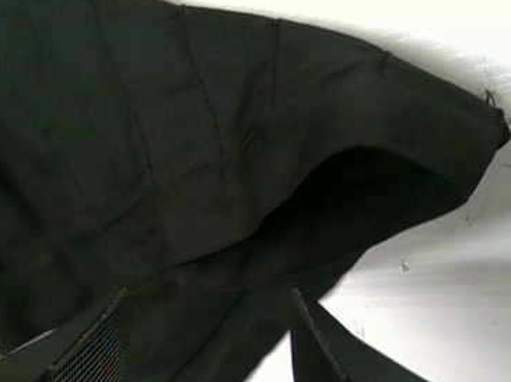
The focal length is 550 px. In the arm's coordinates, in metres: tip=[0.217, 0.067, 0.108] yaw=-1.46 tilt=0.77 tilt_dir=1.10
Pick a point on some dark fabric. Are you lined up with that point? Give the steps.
Dark fabric: at (83, 137)
Spot straight below the gripper: (366, 193)
Error right in the image ≈ -0.168 m
Error up in the image ≈ -0.011 m, after correcting for the viewing angle (in raw pixels, the point is above the landing spot)
Image right, in the arm's axes = (cos(yaw), sin(yaw)) = (cos(-1.46), sin(-1.46)) = (0.111, -0.994)
Image up, in the arm's axes = (-sin(yaw), cos(yaw)) = (0.994, 0.111)
Move = error right × image right + error up × image up = -0.168 × (0.111, -0.994) + (-0.011) × (0.994, 0.111) = (-0.030, 0.166) m
New position = tip + move = (0.217, 0.067) + (-0.030, 0.166) = (0.187, 0.233) m
Length of the move = √((-0.030)² + 0.166²) = 0.169 m
Lined up (within 0.02 m)? 0.169 ≥ 0.02, so no
